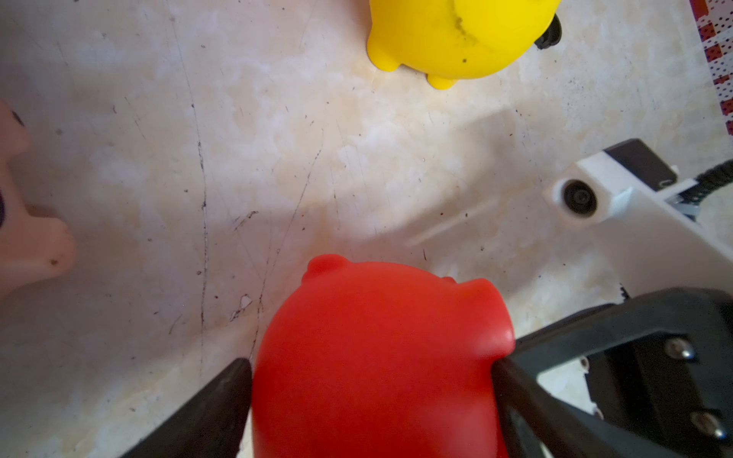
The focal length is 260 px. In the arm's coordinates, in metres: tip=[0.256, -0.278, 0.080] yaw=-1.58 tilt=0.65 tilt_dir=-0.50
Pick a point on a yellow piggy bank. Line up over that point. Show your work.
Yellow piggy bank: at (456, 40)
Where the gripper would land: (370, 372)
Gap right in the image ≈ 0.057 m
Gap up in the image ≈ 0.150 m
Image right, in the arm's axes = (cos(yaw), sin(yaw)) = (cos(-1.58), sin(-1.58)) = (-0.009, -1.000)
Image up, in the arm's axes = (-sin(yaw), cos(yaw)) = (1.000, -0.009)
Move = gap right · image right + gap up · image up = 0.057 · (-0.009, -1.000) + 0.150 · (1.000, -0.009) = (0.149, -0.058) m
Target = tip + move = (0.256, -0.278) + (0.149, -0.058) = (0.405, -0.336) m
Distance to move = √(0.149² + (-0.058)²) = 0.160 m
Lined up before moving (within 0.02 m)? 0.160 ≥ 0.02, so no
